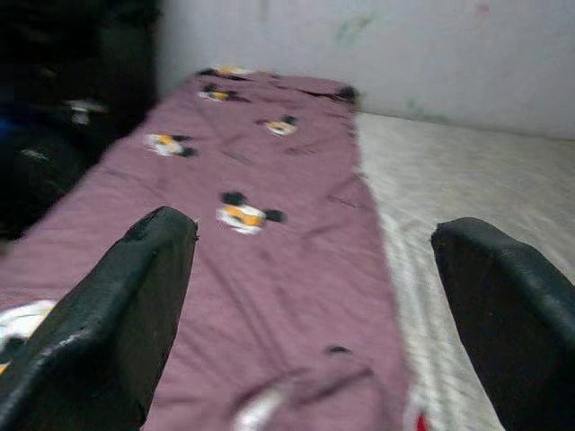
How far does the camera sit from pixel (226, 340)? Report lengths in mm. Roughly is fine. Don't use digits.
=> Four hundred seventy-eight millimetres.
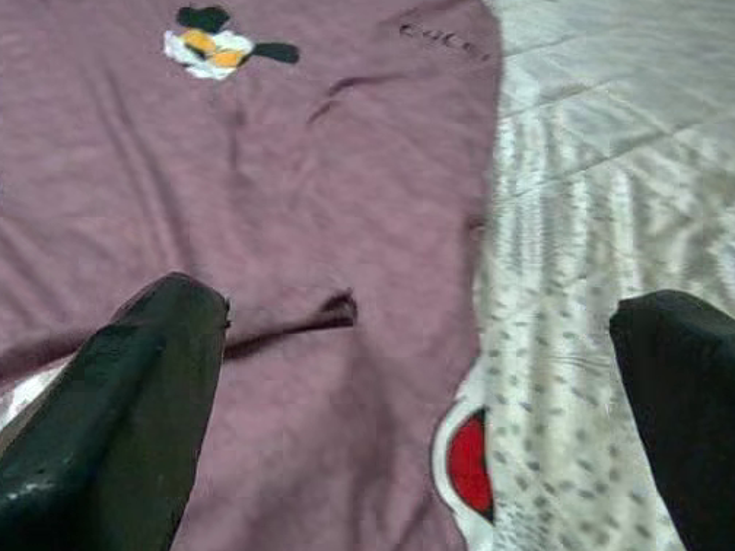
How far does the camera sit from pixel (261, 217)? Report lengths in mm. Roughly is fine. Don't use digits.
=> Four hundred twelve millimetres.
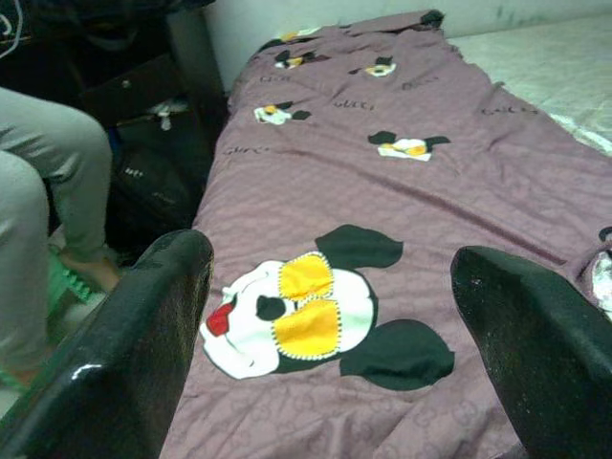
How far does the camera sit from pixel (377, 313)? Report lengths in mm. Roughly is fine. Don't use digits.
=> Three hundred ninety-two millimetres.
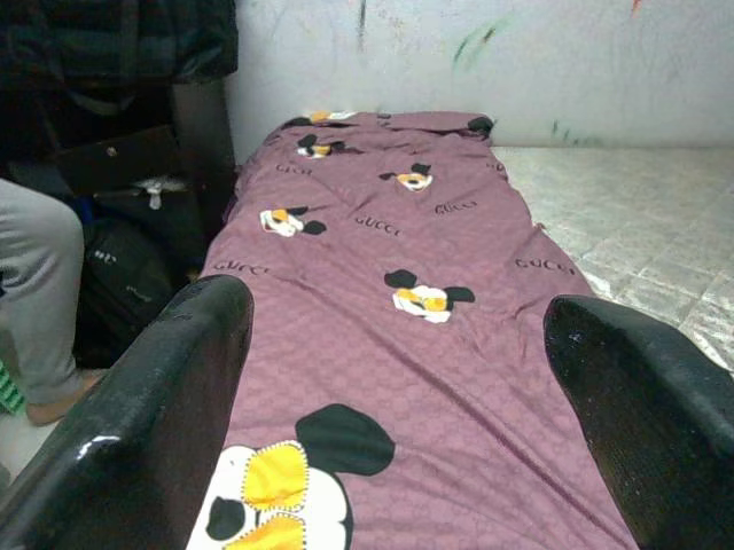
How far does the camera sit from pixel (604, 368)? Report lengths in mm. Roughly is fine. Don't use digits.
=> Seventy-nine millimetres.
